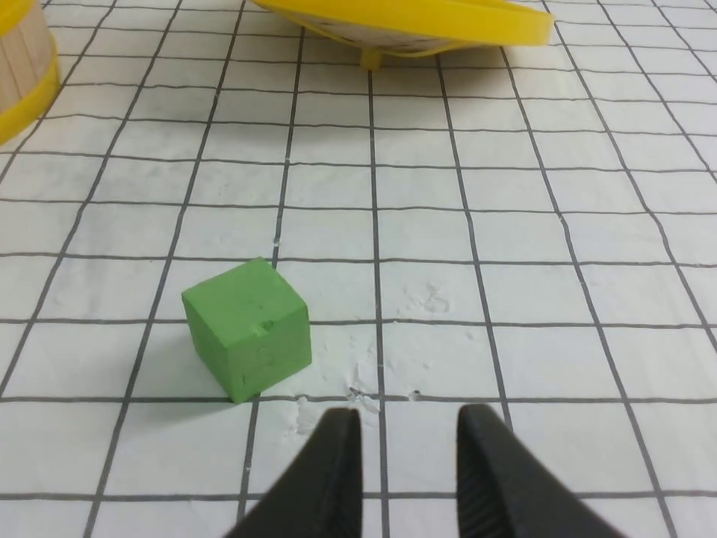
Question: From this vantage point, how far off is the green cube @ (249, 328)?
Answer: 9.4 inches

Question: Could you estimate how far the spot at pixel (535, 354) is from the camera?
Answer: 10.8 inches

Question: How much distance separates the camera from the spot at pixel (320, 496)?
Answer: 3.8 inches

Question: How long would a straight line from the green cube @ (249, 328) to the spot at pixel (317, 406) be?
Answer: 1.7 inches

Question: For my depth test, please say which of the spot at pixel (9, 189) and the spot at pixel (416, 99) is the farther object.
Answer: the spot at pixel (416, 99)

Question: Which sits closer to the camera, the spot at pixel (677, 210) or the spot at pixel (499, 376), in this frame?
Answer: the spot at pixel (499, 376)

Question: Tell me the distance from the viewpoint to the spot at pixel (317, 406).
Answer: 10.1 inches

